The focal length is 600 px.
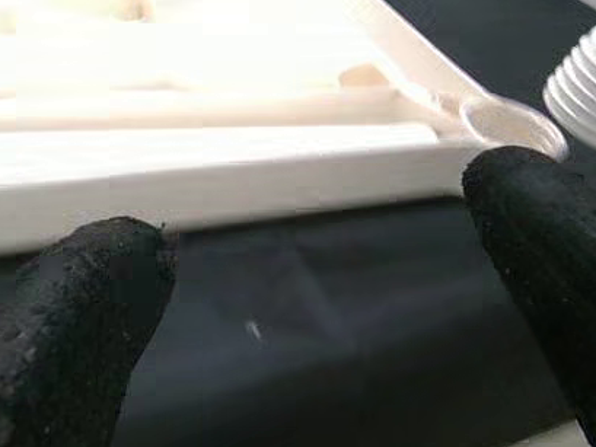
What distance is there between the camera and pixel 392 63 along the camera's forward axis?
0.38 meters

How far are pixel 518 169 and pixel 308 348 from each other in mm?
150

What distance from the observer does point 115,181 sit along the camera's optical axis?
0.748 feet

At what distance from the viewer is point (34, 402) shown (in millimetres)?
61

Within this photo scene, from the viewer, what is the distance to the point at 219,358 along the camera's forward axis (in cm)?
21.5

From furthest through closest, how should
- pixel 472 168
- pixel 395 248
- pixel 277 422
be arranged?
pixel 395 248
pixel 277 422
pixel 472 168

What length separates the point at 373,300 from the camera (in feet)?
0.81

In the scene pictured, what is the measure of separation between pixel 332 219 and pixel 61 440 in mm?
218

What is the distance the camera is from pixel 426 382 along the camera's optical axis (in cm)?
23.7

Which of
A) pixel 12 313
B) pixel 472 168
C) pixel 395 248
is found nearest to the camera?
pixel 12 313

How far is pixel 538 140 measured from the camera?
0.30 m

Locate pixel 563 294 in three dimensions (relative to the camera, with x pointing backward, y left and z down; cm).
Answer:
(-7.5, -3.3, 0.9)

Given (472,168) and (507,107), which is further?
(507,107)

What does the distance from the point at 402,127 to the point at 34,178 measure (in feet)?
0.56

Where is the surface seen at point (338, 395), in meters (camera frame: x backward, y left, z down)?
(-0.220, -0.015, 0.062)

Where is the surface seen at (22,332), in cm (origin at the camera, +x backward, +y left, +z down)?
(-6.4, 2.9, 1.2)

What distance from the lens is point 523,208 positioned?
83 mm

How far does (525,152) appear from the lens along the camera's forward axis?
0.302ft

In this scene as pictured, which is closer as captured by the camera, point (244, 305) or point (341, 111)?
point (244, 305)

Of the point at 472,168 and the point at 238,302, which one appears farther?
the point at 238,302

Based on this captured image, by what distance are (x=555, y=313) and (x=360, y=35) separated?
1.172 ft

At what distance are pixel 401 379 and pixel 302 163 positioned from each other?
0.321ft

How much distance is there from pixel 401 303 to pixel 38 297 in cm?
19.4
